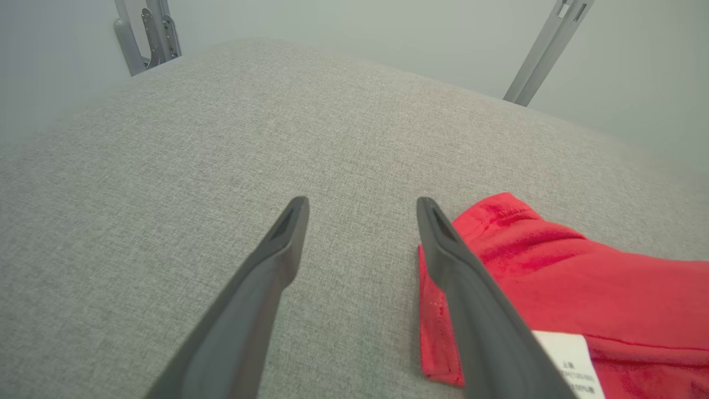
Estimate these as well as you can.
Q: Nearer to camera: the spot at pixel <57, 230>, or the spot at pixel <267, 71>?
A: the spot at pixel <57, 230>
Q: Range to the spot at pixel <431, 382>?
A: 12.7 centimeters
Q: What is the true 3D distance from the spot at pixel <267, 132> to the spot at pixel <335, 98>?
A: 9.0 centimeters
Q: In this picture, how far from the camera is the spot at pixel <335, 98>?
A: 27.8 centimeters
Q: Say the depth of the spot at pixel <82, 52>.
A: 52.6 centimeters
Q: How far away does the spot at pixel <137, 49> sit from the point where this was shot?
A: 65.2 centimeters
